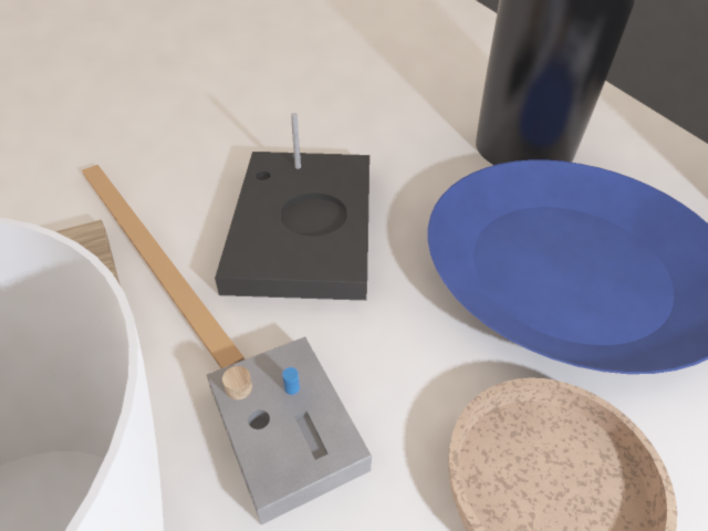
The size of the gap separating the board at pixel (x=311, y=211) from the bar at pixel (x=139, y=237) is 1.1 cm.
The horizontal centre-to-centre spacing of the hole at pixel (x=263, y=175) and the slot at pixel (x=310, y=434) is 20.1 cm.
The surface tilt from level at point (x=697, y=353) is 39 degrees.
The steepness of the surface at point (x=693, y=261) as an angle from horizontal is 28 degrees.
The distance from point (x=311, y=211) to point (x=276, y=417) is 15.4 cm.
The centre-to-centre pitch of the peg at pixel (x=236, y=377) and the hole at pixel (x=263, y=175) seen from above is 17.2 cm.
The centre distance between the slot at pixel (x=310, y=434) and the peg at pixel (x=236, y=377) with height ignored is 4.3 cm.
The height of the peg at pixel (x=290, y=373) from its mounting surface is 1.2 cm.
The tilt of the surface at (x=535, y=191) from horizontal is 27 degrees.
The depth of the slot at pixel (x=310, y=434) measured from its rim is 0.4 cm.
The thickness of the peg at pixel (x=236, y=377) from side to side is 1.3 cm.
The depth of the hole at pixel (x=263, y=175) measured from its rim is 0.4 cm.
